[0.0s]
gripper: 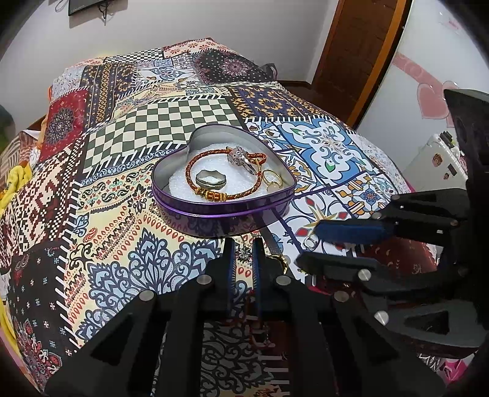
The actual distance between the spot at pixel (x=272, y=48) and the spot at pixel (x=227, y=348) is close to 196.2 centimetres.
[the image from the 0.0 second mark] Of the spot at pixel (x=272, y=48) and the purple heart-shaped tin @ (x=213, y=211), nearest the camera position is the purple heart-shaped tin @ (x=213, y=211).
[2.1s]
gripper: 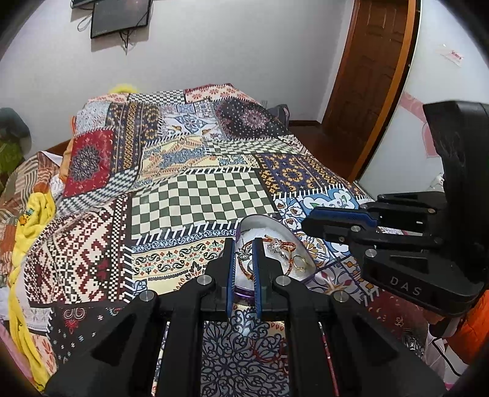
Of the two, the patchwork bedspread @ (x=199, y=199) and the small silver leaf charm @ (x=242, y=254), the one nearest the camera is the small silver leaf charm.
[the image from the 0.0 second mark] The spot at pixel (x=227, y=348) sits 8.3 centimetres from the camera.
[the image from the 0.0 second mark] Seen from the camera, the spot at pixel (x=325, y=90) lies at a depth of 169.5 centimetres.
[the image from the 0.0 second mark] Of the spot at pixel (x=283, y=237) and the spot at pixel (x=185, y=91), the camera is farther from the spot at pixel (x=185, y=91).
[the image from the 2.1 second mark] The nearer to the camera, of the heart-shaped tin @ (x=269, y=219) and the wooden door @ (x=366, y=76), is the heart-shaped tin.
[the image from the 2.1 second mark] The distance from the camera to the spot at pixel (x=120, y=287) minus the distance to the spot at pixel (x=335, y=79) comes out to -148.9 centimetres.
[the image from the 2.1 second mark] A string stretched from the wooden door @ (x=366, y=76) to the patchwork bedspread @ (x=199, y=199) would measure 202.1 centimetres.
